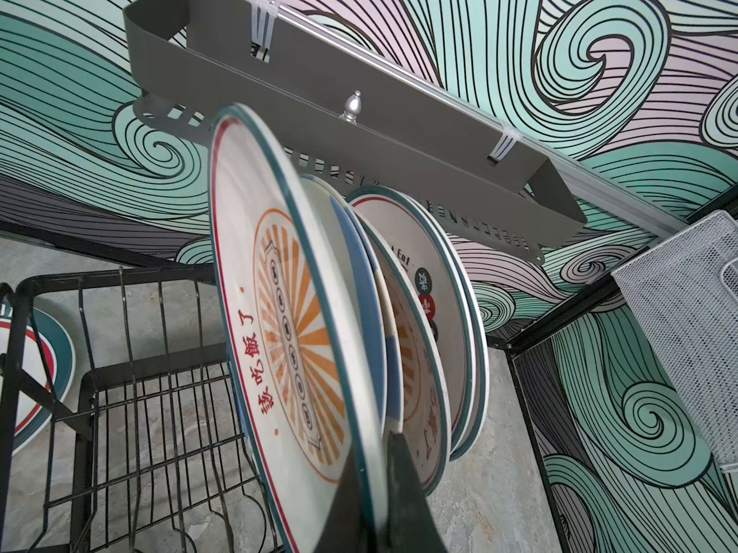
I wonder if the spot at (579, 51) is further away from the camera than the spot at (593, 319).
No
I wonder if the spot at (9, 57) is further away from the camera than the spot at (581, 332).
No
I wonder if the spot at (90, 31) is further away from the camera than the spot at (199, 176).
No
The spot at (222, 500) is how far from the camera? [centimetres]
37.3
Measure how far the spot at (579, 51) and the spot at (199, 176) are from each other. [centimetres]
47.7
